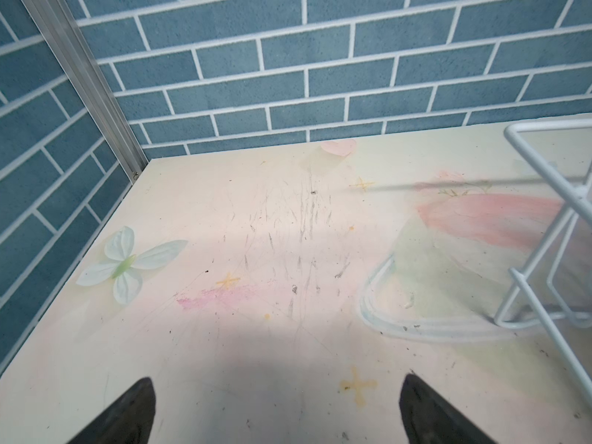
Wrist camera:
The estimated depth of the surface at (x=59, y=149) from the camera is 12.5 inches.
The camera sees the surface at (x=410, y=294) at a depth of 8.4 inches.
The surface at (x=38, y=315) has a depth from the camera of 10.5 inches.
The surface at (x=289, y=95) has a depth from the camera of 15.8 inches.
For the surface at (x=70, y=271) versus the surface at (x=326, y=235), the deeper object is the surface at (x=70, y=271).
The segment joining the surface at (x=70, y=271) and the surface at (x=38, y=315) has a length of 2.5 inches.
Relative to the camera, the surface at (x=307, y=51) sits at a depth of 14.4 inches.
